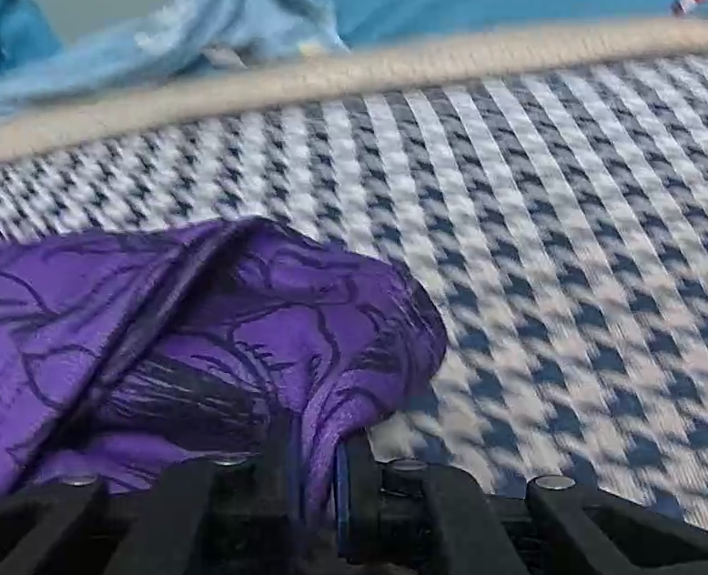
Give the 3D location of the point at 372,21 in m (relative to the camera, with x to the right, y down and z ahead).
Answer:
(0.013, -0.169, 0.409)

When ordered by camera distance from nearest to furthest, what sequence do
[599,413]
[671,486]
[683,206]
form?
1. [671,486]
2. [599,413]
3. [683,206]

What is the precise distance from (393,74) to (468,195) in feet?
0.387

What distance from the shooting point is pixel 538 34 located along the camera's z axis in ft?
1.349

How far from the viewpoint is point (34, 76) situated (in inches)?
15.36

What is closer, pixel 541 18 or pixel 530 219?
pixel 530 219

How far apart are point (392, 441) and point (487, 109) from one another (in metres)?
0.217

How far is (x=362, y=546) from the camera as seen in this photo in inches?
3.67

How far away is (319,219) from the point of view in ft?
1.050

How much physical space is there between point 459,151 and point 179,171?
0.496ft

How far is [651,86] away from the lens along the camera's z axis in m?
0.377

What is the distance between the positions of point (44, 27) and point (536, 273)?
0.339m

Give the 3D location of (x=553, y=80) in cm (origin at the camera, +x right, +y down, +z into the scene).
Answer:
(12.4, -12.6, 39.2)

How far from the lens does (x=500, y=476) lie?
0.223 metres

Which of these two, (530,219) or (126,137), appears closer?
(530,219)

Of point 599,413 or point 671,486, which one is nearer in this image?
point 671,486

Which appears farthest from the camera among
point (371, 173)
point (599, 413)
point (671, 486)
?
point (371, 173)

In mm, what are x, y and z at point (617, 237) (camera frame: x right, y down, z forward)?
(120, -22, 294)

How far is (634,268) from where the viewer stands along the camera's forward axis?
27.9 cm

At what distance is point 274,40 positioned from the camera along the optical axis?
0.400 meters

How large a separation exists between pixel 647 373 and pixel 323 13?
28.7 cm

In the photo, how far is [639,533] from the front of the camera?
78mm

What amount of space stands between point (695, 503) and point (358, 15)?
338 millimetres
